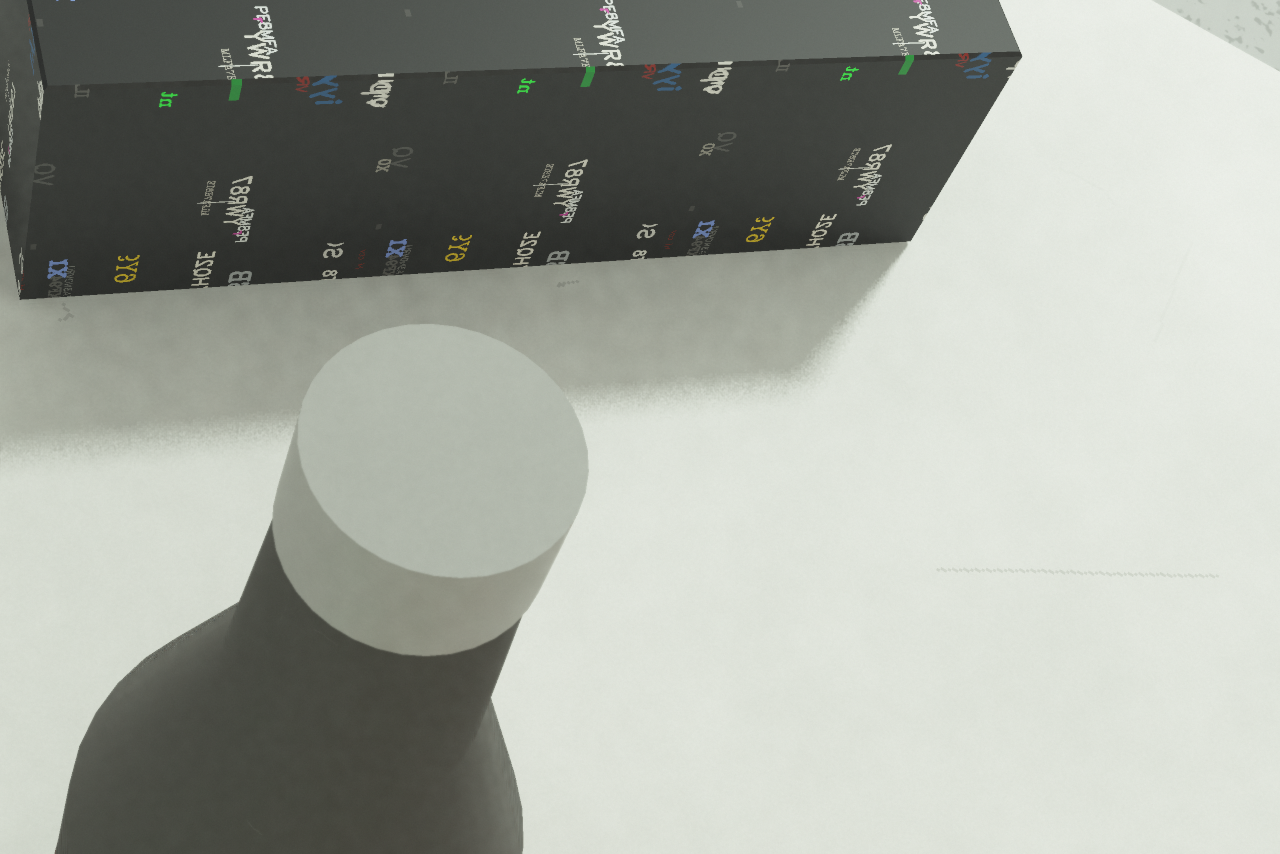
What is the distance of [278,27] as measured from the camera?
0.49m

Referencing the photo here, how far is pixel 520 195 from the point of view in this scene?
21.11 inches

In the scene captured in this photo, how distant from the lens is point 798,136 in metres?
0.55

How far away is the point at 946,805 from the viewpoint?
51.7 centimetres

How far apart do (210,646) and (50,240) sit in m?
0.23

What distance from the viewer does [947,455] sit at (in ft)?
1.86

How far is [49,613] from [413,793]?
21.5cm

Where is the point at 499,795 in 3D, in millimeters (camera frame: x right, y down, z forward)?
(-18, 46, 314)

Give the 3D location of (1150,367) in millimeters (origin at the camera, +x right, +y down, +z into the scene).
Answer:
(121, -14, 596)

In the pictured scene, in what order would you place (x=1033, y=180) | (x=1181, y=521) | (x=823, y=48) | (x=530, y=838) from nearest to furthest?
(x=530, y=838) → (x=823, y=48) → (x=1181, y=521) → (x=1033, y=180)

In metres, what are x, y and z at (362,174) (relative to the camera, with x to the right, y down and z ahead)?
(-0.057, -0.052, 0.515)

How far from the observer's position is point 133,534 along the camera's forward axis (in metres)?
0.50

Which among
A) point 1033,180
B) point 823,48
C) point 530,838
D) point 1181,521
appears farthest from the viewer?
point 1033,180

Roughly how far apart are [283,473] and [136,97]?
233 millimetres

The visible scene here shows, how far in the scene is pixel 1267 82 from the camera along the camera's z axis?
660 millimetres

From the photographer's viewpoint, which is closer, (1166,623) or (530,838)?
(530,838)

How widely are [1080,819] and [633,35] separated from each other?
187mm

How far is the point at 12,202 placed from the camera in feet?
1.70

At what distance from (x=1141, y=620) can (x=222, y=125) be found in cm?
22.8

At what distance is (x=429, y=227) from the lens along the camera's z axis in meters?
0.54

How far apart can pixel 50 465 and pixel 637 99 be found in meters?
0.14

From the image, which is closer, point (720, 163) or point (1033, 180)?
point (720, 163)
